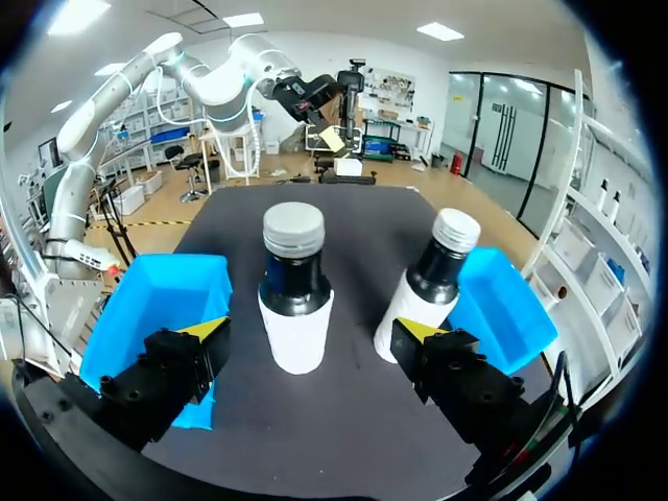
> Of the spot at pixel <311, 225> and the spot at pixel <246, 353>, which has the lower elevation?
spot at pixel <246, 353>
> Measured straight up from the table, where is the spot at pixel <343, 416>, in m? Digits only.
0.000
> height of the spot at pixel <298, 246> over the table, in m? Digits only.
0.186
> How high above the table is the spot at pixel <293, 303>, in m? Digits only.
0.138
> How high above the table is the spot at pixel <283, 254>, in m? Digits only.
0.180
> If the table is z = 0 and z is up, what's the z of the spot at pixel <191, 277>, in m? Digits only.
0.035
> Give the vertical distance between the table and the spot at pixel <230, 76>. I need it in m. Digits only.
0.329
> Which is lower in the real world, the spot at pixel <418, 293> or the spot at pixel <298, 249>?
spot at pixel <418, 293>
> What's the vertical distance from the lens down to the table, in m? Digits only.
0.268
